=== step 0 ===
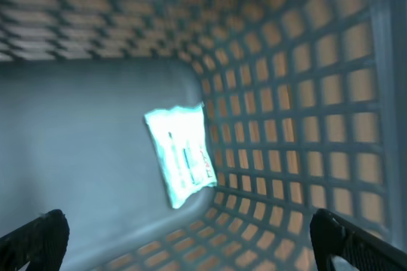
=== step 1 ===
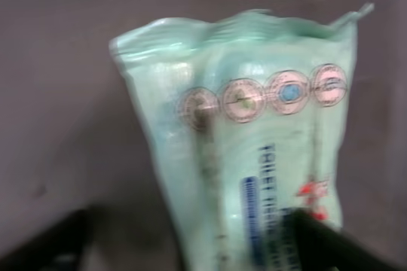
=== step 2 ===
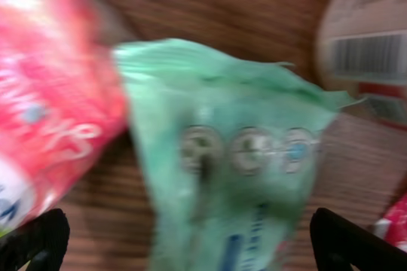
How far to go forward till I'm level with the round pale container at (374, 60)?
0.8 cm.

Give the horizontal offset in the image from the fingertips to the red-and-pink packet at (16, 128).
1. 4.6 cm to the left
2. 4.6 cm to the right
1

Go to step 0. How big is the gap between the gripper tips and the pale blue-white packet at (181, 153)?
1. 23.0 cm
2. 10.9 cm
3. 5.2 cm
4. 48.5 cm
1

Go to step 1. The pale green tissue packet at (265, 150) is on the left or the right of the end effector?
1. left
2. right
2

